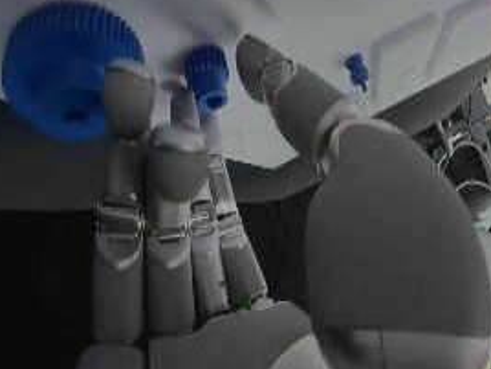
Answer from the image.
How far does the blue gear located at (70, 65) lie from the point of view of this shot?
0.066 m

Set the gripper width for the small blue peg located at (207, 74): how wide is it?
0.018 m

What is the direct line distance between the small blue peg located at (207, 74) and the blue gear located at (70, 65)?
0.057 m

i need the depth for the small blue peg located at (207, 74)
0.105 m

